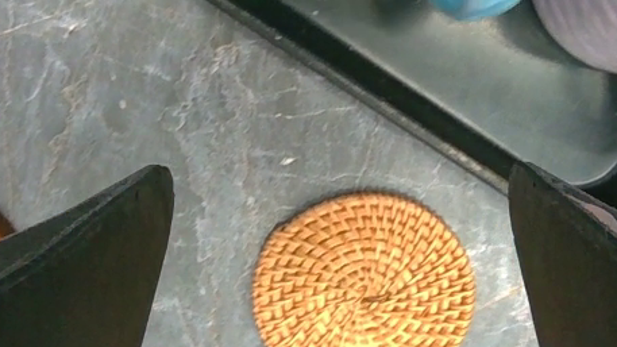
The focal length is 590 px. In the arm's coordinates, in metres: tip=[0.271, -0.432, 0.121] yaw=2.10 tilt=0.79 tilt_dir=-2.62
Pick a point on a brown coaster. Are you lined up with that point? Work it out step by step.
Brown coaster: pixel (362, 281)
Spot straight below the gripper: (336, 124)
Error right in the image ≈ 0.012 m
Error up in the image ≈ -0.069 m
Image right, in the arm's axes = (cos(yaw), sin(yaw)) = (cos(2.10), sin(2.10)) = (-0.505, 0.863)
Image up, in the arm's axes = (-sin(yaw), cos(yaw)) = (-0.863, -0.505)
Move = error right × image right + error up × image up = 0.012 × (-0.505, 0.863) + (-0.069) × (-0.863, -0.505) = (0.053, 0.045) m
Target = tip + move = (0.271, -0.432) + (0.053, 0.045) = (0.324, -0.387) m
Length of the move = √(0.053² + 0.045²) = 0.070 m
Lined up (within 0.02 m)? 0.070 ≥ 0.02, so no
